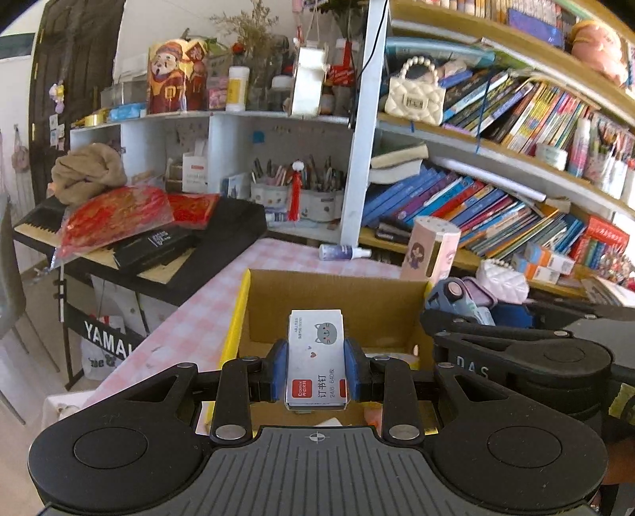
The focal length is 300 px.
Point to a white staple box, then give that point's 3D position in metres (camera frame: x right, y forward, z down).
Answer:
(316,357), at (-0.001, 0.139, 0.041)

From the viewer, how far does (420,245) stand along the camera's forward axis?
45.4 centimetres

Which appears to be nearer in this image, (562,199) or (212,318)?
(212,318)

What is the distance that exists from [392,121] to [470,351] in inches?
22.51

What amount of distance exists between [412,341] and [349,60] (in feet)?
2.12

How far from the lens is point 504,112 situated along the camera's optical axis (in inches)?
20.80

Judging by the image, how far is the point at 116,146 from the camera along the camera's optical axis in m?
0.83

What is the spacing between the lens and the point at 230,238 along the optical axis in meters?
0.62

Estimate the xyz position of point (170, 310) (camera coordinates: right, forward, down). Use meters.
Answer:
(-0.279, 0.505, 0.069)

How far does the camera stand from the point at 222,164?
2.622ft

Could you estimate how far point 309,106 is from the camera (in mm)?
523

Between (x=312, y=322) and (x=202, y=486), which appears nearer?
(x=202, y=486)

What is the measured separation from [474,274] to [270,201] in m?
0.60

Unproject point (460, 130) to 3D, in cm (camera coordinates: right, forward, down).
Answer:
(31.6, 55.0, -32.1)

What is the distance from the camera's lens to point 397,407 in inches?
2.75

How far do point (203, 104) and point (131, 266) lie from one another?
1.816 ft

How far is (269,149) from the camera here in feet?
3.02

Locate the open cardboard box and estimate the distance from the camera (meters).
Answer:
(337,298), 0.375 meters

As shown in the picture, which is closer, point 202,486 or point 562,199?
point 202,486
